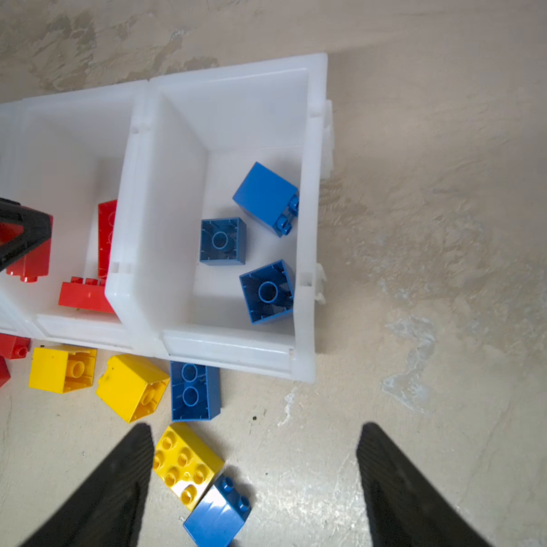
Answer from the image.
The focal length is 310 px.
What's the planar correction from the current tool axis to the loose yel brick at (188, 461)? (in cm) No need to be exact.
5 centimetres left, then 13 centimetres down
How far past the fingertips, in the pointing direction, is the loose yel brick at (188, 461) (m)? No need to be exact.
0.08 metres
